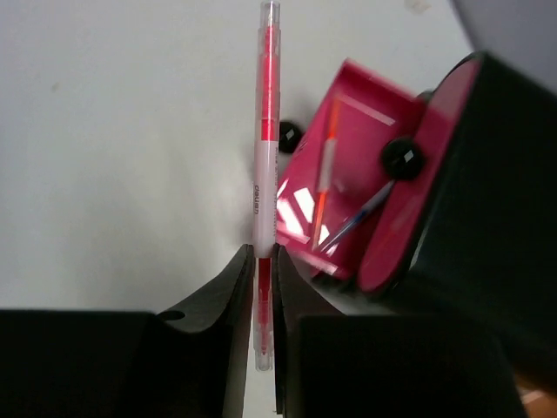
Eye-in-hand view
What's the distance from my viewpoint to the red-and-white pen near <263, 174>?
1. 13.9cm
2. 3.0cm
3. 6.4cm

1.

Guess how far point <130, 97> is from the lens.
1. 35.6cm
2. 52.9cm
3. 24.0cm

1.

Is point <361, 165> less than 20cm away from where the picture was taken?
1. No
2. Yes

1.

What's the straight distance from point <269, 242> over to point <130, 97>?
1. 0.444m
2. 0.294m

2.

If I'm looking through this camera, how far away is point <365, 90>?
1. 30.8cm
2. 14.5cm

1.

